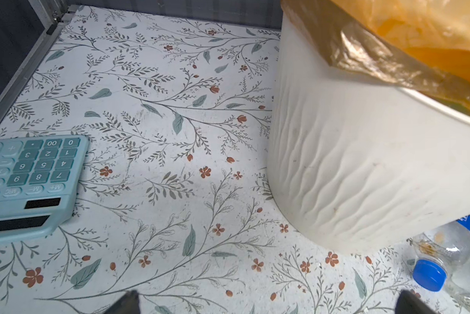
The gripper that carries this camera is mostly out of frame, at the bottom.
### Determine the axial distance between the fingertips and the calculator.
[A] 1270 millimetres
[B] 656 millimetres
[C] 339 millimetres
[D] 175 millimetres
D

